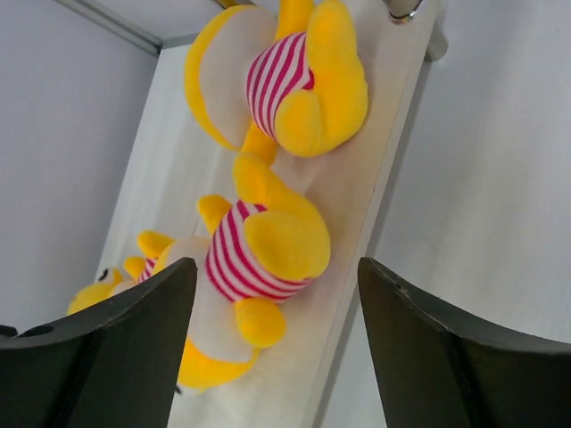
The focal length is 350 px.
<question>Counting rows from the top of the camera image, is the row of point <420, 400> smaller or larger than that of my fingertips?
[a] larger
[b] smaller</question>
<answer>[a] larger</answer>
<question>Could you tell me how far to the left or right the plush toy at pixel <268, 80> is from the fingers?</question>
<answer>0.007 m to the left.</answer>
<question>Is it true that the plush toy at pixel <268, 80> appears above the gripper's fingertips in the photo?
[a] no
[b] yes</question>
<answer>[b] yes</answer>
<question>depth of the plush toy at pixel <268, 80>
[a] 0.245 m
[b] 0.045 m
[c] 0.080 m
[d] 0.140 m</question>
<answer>[a] 0.245 m</answer>
